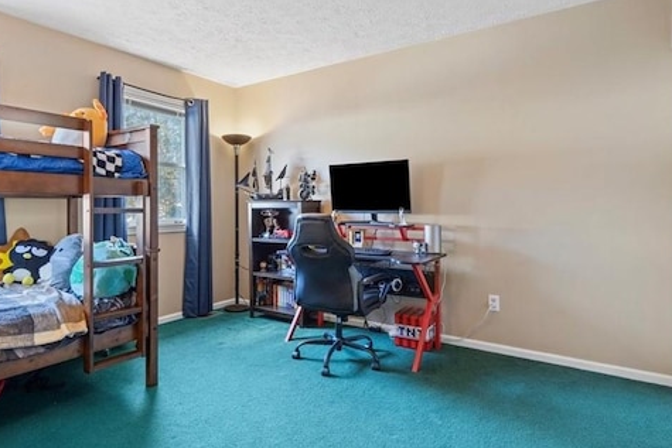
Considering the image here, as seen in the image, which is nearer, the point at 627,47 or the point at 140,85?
the point at 627,47

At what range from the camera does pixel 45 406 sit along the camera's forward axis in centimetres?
227

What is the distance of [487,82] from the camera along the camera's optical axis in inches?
131

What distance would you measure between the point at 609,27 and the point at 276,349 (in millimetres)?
3183

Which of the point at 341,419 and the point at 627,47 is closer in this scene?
the point at 341,419

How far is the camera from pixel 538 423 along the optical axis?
231 cm

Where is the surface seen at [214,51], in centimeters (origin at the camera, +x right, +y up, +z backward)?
(-105, 149, -358)

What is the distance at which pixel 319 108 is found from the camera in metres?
4.16

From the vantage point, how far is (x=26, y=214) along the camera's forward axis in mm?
2877

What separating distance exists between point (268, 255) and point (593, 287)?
2.77 meters

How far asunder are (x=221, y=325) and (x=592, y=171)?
3162 mm

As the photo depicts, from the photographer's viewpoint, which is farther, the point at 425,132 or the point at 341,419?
the point at 425,132

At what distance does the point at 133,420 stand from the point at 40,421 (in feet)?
1.54

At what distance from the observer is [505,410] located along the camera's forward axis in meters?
2.44

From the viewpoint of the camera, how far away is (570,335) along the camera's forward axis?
3.10 metres

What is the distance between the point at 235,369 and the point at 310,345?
714 mm

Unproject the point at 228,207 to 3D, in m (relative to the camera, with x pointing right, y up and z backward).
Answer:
(-1.20, 0.19, -4.65)

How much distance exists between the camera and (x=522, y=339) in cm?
327

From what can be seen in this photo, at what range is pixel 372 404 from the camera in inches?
96.8

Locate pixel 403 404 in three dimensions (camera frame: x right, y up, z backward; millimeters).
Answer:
(368, -1003, -2468)

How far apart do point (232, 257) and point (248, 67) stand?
2.03m

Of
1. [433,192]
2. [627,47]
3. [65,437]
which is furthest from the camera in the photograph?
[433,192]

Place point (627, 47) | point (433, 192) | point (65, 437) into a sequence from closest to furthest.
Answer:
point (65, 437)
point (627, 47)
point (433, 192)
